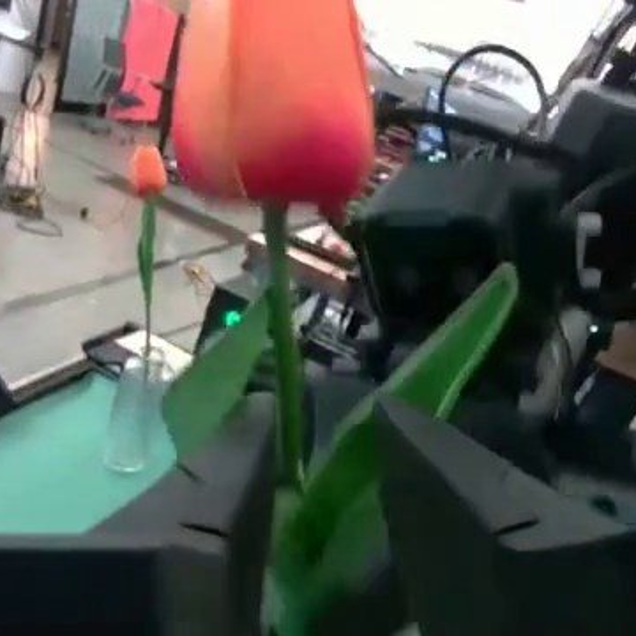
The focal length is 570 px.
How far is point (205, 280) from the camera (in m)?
3.789
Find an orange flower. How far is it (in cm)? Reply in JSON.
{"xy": [272, 113], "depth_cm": 8.9}
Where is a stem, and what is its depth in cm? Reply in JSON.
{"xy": [288, 370], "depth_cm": 10.6}
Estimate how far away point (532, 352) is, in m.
0.181
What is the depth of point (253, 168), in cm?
9.2
